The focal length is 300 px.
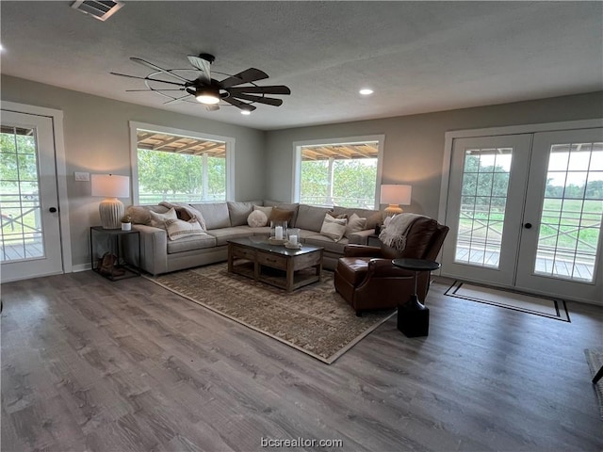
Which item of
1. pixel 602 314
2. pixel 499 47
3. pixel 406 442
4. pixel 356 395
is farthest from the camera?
pixel 602 314

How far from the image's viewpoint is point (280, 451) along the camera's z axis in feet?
4.91

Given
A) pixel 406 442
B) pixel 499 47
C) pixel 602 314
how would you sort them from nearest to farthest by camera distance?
1. pixel 406 442
2. pixel 499 47
3. pixel 602 314

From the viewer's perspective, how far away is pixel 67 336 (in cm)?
250

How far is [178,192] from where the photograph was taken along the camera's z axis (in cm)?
571

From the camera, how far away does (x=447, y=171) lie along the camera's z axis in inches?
177

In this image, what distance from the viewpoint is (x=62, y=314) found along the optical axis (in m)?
2.89

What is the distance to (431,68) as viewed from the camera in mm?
2895

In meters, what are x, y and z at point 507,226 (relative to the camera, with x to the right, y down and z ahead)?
(2.83, 0.01, 4.11)

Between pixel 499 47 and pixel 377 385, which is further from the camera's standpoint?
pixel 499 47

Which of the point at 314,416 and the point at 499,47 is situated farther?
the point at 499,47

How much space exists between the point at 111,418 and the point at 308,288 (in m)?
2.45

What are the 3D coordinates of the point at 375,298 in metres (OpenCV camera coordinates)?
(0.75, 0.73, 3.02)

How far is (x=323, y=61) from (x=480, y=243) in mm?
3363

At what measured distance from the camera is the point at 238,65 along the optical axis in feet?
9.61

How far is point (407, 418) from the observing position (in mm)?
1731

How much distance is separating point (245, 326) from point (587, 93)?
4673 mm

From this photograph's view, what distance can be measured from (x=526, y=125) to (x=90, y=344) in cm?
532

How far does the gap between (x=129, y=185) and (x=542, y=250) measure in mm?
5901

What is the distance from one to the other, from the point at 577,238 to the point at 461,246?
1296 millimetres

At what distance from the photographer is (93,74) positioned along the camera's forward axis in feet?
11.0

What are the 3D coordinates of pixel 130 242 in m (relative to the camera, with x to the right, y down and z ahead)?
(-2.54, 0.24, 4.43)
